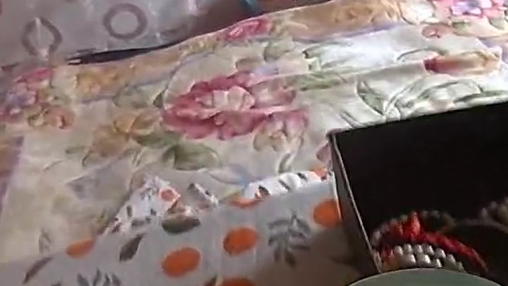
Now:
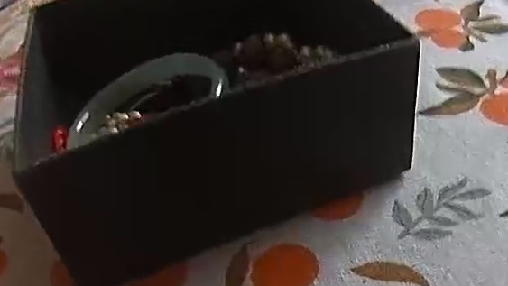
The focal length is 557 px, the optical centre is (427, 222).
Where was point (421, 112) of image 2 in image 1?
out of view
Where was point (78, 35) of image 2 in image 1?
[371, 172]
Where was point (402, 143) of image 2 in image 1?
out of view
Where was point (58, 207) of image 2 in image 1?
out of view
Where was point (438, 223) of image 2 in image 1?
out of view
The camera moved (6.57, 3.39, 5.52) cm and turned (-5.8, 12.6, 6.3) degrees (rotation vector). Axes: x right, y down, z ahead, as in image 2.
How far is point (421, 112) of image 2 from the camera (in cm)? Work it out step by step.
Same point in image 1: out of view, so can't triangulate
Depth ≈ 23.6 cm
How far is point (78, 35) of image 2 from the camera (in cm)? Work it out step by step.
Same point in image 1: (371, 172)
Lens distortion: too large to triangulate
Depth ≈ 20.3 cm
